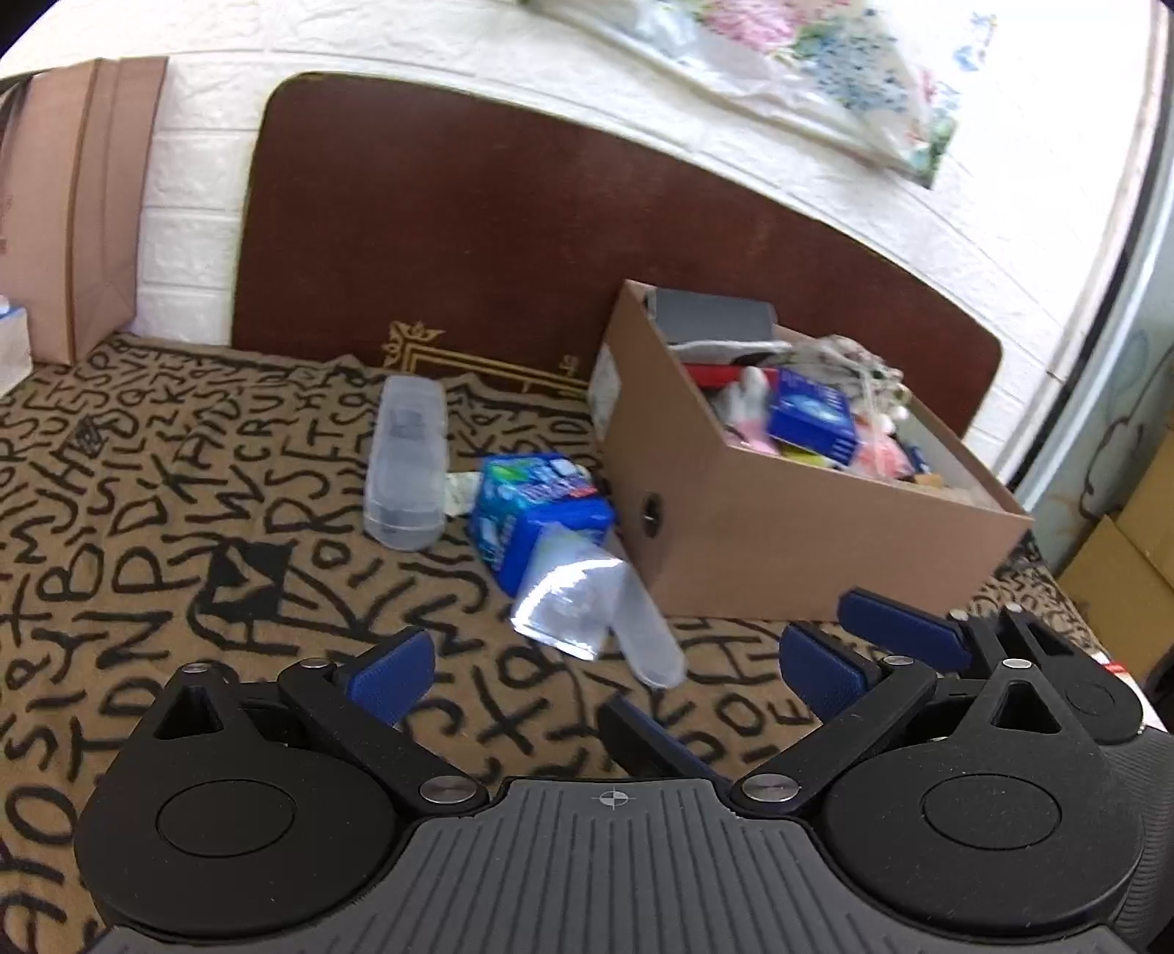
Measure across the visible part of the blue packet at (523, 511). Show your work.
Real span: about 7.2 cm
Opposite edges: (474, 542), (588, 473)
Span in the image = sqrt((588 - 474)^2 + (542 - 473)^2) = 133 px
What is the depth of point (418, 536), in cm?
27.2
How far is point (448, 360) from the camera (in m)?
0.46
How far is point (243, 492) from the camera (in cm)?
26.1
